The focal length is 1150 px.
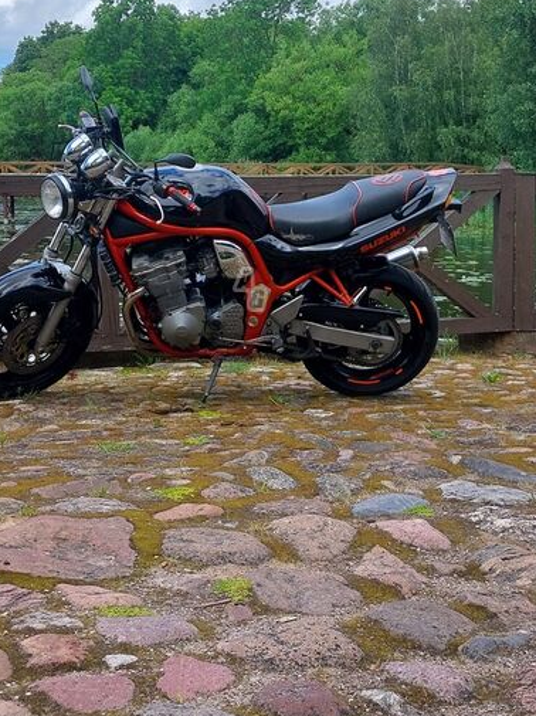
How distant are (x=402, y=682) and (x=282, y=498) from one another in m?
1.39

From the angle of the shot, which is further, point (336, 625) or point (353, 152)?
point (353, 152)

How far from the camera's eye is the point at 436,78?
4236cm

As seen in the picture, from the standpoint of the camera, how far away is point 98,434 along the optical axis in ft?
15.8

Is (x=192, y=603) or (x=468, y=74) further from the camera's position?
(x=468, y=74)

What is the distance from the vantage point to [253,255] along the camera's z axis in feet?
17.9

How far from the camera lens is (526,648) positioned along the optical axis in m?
2.54

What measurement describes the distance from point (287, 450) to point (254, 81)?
2387 inches

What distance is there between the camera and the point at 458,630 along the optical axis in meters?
2.62

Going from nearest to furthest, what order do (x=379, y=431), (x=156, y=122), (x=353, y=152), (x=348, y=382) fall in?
(x=379, y=431) < (x=348, y=382) < (x=353, y=152) < (x=156, y=122)

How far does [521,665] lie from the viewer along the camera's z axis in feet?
8.02

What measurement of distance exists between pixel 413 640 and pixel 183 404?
10.5 feet

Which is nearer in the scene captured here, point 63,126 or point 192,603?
point 192,603

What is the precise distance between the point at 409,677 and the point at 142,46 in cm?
7731

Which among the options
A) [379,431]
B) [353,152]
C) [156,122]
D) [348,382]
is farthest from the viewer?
[156,122]

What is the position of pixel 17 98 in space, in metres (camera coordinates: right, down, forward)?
(-17.23, -17.87, 77.81)

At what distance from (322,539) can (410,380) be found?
2853 millimetres

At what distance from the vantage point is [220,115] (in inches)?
2503

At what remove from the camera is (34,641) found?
7.97 ft

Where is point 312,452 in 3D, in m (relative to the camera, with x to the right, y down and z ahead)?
(0.17, 0.36, 4.40)

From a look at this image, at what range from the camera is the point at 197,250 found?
543 cm

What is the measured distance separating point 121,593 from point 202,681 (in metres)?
0.53

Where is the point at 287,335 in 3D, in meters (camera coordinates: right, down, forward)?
(0.09, -0.11, 5.66)
